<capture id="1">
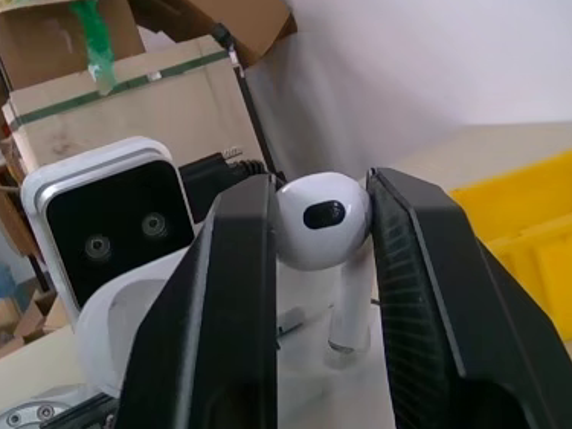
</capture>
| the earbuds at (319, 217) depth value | 10 cm |
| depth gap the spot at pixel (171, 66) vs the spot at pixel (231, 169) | 84 cm |
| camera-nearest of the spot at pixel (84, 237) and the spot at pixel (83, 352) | The spot at pixel (83, 352) |
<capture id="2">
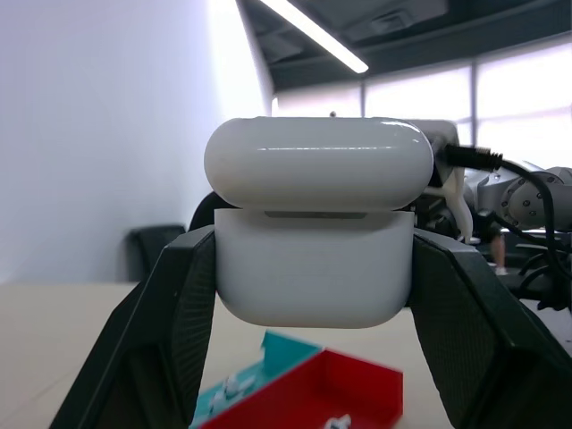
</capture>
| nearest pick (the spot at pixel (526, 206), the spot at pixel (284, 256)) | The spot at pixel (284, 256) |
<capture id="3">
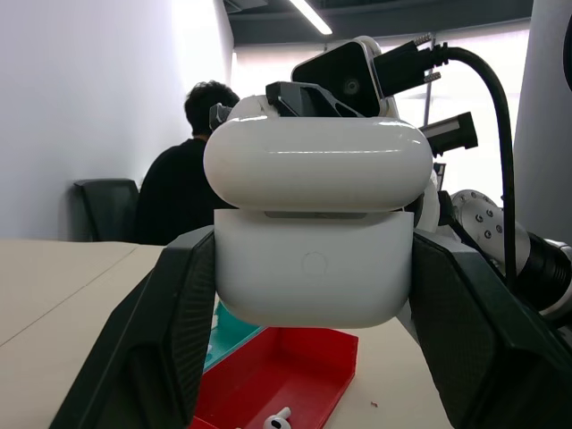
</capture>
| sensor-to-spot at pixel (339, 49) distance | 17 cm |
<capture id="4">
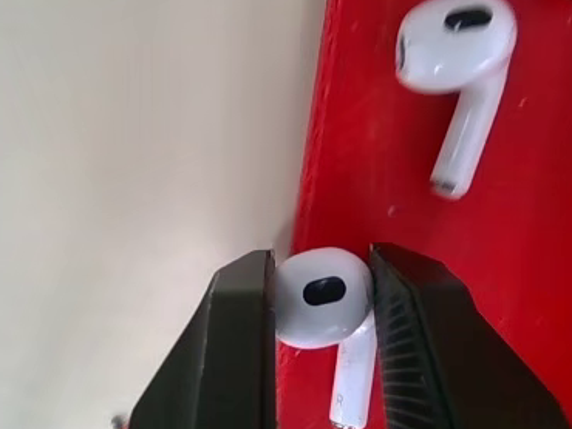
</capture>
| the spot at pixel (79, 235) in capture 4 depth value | 11 cm |
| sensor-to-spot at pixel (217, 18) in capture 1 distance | 106 cm |
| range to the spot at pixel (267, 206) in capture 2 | 8 cm |
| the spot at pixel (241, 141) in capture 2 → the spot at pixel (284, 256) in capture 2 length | 3 cm |
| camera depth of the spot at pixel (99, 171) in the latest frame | 11 cm |
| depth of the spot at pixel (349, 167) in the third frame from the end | 7 cm |
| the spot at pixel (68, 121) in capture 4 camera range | 11 cm |
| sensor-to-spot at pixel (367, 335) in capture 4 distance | 10 cm |
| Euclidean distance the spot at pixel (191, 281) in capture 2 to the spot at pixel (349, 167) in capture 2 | 4 cm |
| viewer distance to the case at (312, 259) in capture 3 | 8 cm |
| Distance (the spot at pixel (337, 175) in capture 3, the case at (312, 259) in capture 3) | 2 cm |
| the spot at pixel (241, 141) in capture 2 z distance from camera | 8 cm |
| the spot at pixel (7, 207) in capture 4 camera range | 11 cm |
